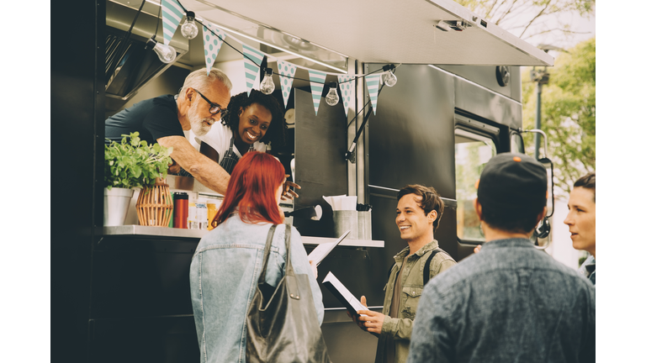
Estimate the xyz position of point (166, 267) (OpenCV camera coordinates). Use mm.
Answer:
(-1021, 561, 3887)

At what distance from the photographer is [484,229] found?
6.70 ft

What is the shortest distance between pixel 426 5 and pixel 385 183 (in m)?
2.29

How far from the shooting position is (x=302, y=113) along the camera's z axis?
5.61 metres

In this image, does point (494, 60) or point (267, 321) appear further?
point (494, 60)

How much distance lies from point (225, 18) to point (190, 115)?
0.87 m

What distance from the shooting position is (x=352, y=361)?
5.72m

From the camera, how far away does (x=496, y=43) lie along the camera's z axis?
17.2 feet

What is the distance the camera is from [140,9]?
157 inches

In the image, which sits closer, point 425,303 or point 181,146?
point 425,303

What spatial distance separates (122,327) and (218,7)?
2511 mm

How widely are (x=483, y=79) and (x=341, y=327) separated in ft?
14.3

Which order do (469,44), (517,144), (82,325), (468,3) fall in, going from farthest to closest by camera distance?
1. (468,3)
2. (517,144)
3. (469,44)
4. (82,325)

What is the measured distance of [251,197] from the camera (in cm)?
304

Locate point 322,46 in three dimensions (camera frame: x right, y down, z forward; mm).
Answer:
(-4, -1273, 5633)

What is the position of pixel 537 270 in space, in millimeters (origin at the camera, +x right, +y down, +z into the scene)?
(678, 281, 1893)

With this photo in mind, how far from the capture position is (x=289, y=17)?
15.5ft

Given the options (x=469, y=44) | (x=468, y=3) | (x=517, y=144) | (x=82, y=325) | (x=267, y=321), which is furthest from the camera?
(x=468, y=3)

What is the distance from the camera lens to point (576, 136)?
1719cm

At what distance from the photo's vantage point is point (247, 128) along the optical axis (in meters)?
5.18

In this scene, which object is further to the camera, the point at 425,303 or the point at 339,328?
the point at 339,328

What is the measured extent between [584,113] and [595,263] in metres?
15.4

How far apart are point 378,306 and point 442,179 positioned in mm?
1970
